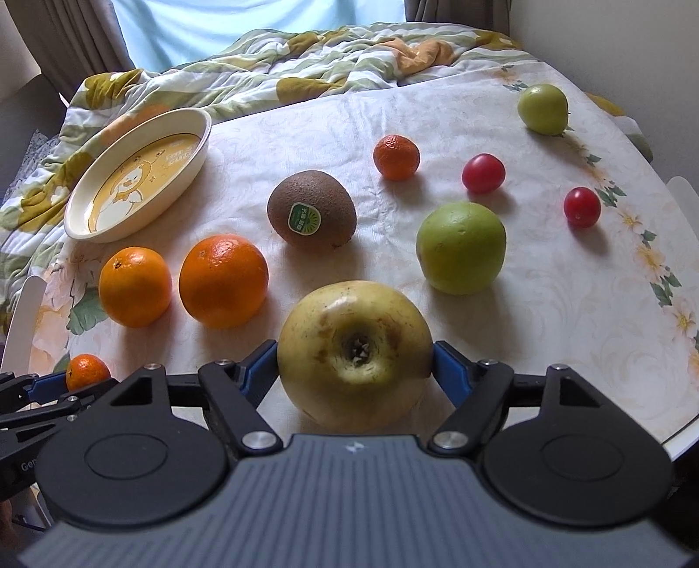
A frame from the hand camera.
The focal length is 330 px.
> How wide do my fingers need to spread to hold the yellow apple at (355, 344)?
59 mm.
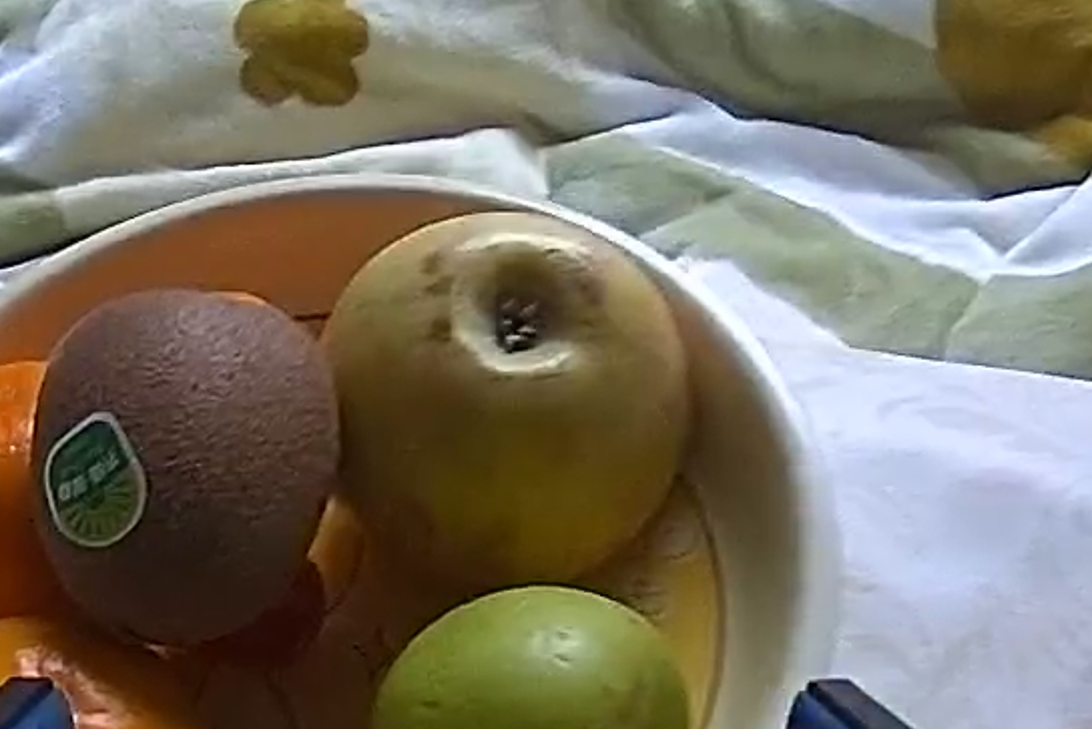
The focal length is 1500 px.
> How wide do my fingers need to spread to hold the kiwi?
50 mm.
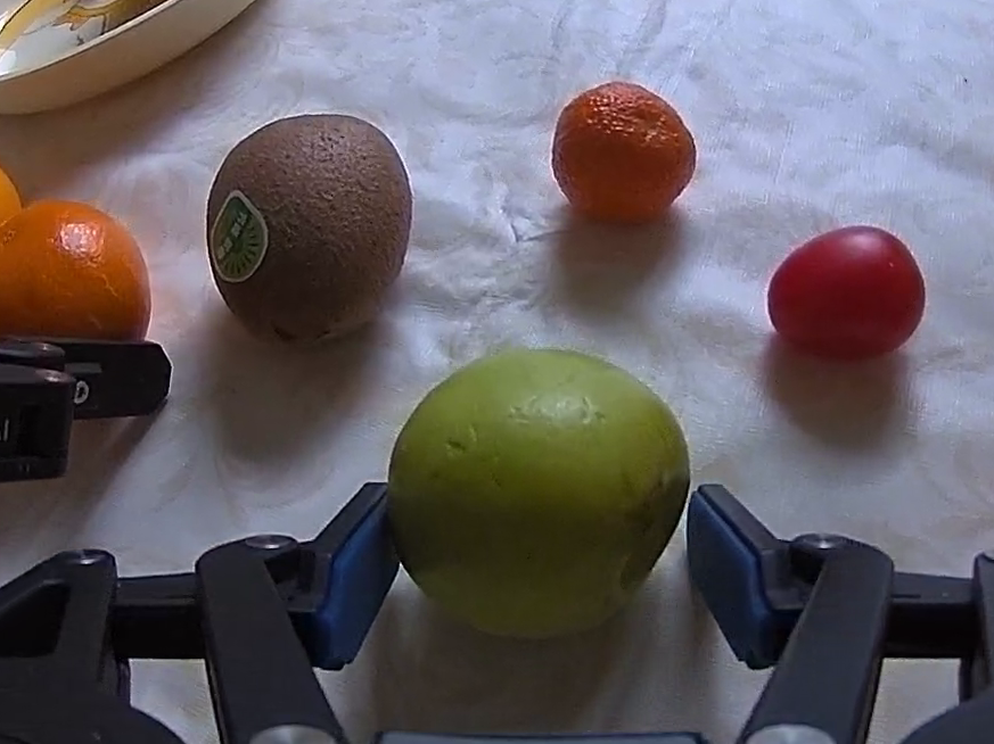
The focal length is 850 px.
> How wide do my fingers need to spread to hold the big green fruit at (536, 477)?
42 mm.
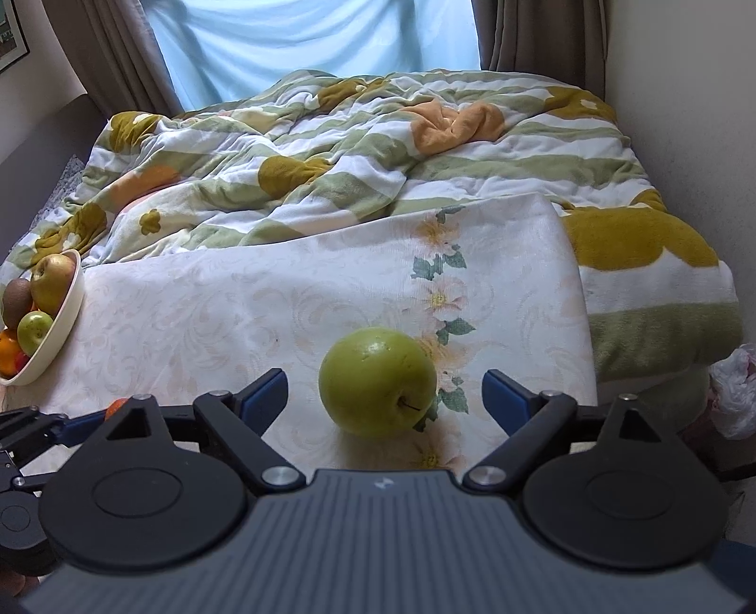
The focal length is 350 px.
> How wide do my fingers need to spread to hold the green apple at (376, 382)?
54 mm.
